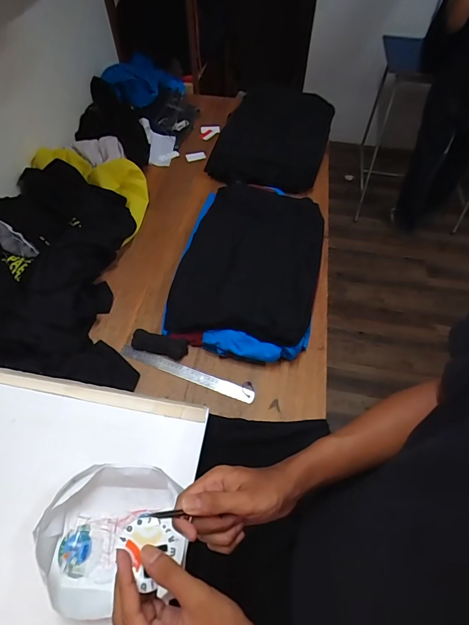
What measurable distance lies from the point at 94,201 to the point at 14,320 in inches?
15.74

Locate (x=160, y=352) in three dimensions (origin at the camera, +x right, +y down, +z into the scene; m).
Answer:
(-0.173, 0.093, 0.831)

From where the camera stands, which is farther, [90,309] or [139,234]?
[139,234]

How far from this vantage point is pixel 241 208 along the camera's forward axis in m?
1.08

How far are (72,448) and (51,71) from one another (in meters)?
1.19

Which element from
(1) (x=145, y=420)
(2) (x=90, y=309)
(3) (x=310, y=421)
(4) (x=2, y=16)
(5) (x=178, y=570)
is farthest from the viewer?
(4) (x=2, y=16)

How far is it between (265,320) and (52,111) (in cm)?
100.6

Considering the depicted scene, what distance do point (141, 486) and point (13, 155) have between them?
98.7 centimetres

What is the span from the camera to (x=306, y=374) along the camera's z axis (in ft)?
2.70

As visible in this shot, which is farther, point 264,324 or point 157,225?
point 157,225

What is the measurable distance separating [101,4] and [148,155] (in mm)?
565

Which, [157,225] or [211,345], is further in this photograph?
[157,225]

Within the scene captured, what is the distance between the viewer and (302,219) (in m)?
1.10

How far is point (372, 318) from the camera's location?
73.28 inches

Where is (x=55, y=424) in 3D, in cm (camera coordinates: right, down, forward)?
(-28.5, 17.8, 56.7)

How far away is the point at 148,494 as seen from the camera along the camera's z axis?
0.51m

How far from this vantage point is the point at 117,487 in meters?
0.51

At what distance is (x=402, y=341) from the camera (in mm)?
1824

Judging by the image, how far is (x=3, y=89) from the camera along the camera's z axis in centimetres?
101.6

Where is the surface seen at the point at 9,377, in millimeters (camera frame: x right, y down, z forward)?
(-387, 111, 614)

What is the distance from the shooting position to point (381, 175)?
8.338 ft

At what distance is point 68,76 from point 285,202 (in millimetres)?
847

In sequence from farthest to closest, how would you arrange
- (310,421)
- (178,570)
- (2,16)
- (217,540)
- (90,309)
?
1. (2,16)
2. (90,309)
3. (310,421)
4. (217,540)
5. (178,570)
